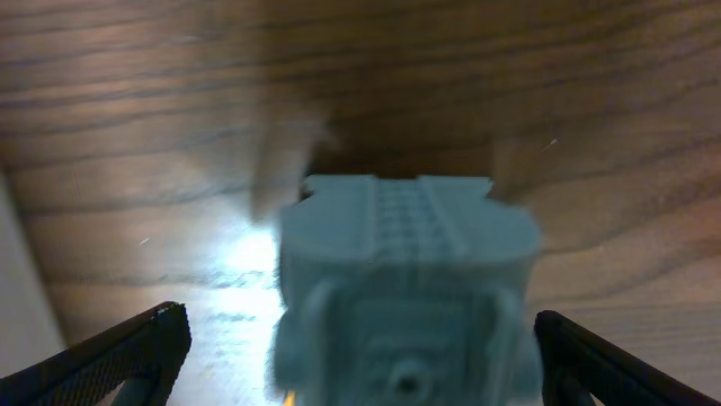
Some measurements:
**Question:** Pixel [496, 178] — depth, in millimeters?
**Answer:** Around 116 millimeters.

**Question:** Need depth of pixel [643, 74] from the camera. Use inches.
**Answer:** Roughly 4.2 inches.

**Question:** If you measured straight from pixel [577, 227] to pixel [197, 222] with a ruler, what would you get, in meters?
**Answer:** Estimated: 0.128 meters.

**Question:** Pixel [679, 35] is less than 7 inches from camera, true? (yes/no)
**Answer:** Yes

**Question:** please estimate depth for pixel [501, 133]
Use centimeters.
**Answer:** Approximately 11.2 centimeters.

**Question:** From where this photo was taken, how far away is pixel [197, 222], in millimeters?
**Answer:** Roughly 125 millimeters from the viewpoint.

